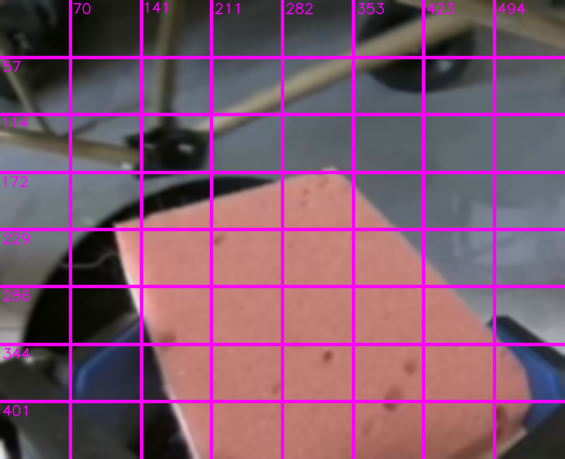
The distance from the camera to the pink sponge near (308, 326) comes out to 121mm.
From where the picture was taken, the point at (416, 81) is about 811mm away.
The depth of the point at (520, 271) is 613mm.
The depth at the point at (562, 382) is 96mm.
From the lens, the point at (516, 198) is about 678mm away.
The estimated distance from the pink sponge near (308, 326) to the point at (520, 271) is 554mm.
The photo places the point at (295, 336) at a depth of 119mm.
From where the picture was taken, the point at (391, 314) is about 123mm away.
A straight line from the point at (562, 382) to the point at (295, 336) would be 53mm long.
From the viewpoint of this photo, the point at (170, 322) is 122mm away.
